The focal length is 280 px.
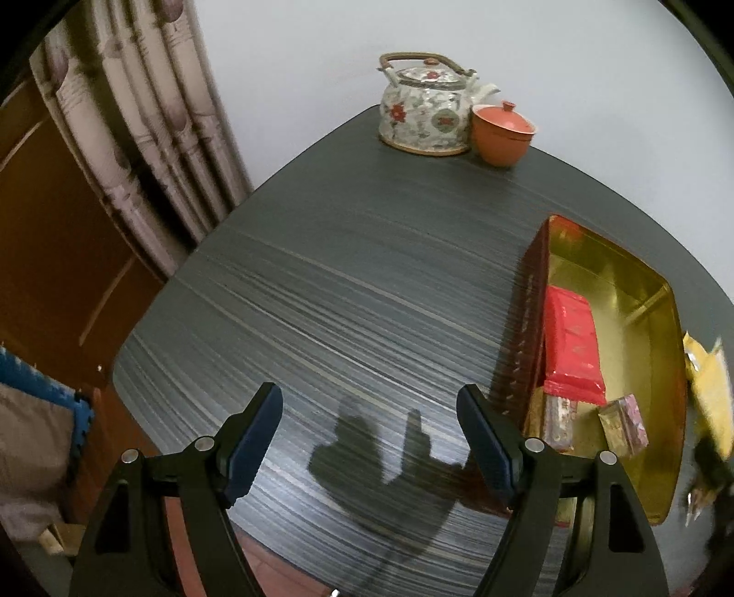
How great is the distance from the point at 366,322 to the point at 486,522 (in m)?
0.170

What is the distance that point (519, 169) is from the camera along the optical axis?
1.037 ft

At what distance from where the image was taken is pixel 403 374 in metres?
0.189

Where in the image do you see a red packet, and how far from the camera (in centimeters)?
(571,341), 16.7 centimeters

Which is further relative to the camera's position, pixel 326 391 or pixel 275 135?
pixel 275 135

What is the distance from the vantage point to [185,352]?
19.9 cm

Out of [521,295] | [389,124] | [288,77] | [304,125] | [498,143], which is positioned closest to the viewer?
[521,295]

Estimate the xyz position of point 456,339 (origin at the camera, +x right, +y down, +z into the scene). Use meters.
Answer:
(0.066, 0.022, 0.200)

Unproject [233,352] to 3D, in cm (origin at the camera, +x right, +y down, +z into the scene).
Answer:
(-10.3, 3.3, 19.9)

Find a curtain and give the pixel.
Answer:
(138, 137)

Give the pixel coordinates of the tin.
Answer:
(642, 294)

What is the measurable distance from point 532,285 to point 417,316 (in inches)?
3.74

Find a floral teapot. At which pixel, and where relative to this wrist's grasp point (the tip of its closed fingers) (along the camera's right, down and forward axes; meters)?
[425, 109], offset (0.070, -0.273, 0.140)

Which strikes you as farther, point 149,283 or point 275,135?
point 149,283

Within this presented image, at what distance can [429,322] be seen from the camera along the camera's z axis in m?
0.207

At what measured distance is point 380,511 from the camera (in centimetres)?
14.3

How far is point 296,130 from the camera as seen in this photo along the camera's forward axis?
0.577 meters

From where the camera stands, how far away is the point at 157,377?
7.39 inches

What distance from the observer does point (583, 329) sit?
17.5 centimetres

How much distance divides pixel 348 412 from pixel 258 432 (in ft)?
0.324

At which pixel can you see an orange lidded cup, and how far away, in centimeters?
(503, 132), 25.7 centimeters

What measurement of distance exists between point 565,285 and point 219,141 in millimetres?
896
